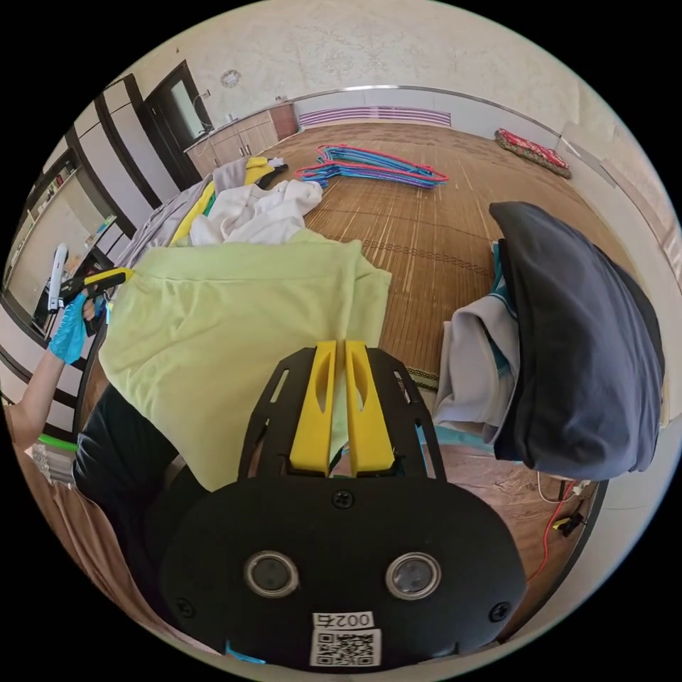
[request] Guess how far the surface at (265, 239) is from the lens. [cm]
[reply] Roughly 32.8cm
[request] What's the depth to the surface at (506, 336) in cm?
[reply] Roughly 18.6cm
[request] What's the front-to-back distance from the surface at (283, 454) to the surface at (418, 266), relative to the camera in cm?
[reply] Roughly 23.8cm
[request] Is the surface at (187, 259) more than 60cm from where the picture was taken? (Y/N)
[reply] N
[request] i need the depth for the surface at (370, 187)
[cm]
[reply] Roughly 44.5cm
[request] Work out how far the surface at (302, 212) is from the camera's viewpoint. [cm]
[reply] Roughly 36.2cm
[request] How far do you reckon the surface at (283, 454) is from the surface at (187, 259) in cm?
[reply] Roughly 46.6cm
